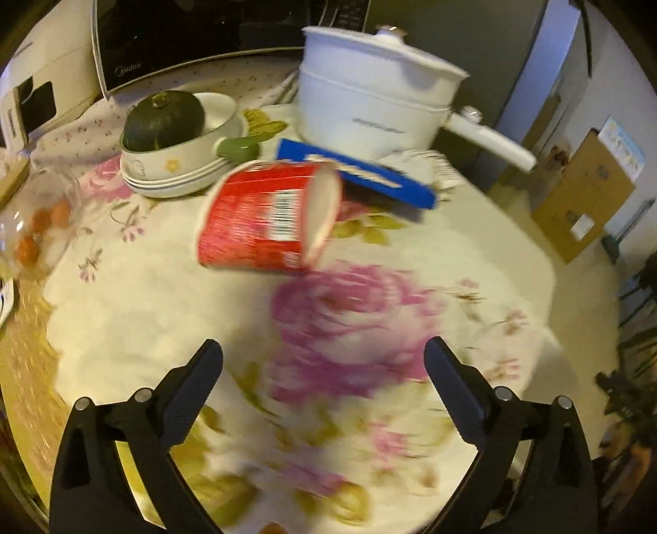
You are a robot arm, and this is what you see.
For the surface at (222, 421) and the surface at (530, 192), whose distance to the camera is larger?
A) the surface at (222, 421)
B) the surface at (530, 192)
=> B)
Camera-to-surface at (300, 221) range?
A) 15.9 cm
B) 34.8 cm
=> A)
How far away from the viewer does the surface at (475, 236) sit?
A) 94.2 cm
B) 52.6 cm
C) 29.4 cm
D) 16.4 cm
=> C)
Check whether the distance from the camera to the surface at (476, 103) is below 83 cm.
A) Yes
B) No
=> A)
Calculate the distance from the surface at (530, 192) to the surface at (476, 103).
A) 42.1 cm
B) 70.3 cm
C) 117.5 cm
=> C)
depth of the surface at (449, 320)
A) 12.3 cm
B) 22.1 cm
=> B)
